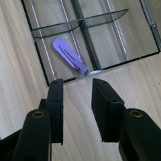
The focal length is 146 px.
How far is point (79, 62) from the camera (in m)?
0.176
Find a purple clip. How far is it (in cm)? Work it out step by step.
Location: (69, 53)
Opposite edges: (54, 39), (85, 72)
Apparent size = √((85 − 54)² + (72 − 39)²) = 45 px
Physical size ≈ 5.5 cm
Depth = focal length × physical size ÷ apparent size = 146 × 5.5 ÷ 45 = 17.8 cm
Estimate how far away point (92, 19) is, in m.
0.171
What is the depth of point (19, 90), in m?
0.165
